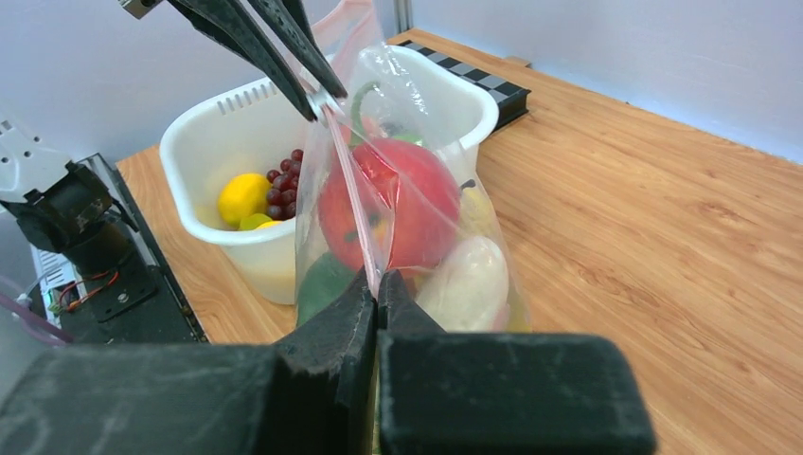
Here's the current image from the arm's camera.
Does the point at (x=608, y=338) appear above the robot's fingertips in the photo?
no
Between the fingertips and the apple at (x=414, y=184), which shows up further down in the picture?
the fingertips
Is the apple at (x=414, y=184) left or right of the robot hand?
right
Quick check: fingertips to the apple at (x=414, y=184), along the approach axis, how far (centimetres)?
5.2
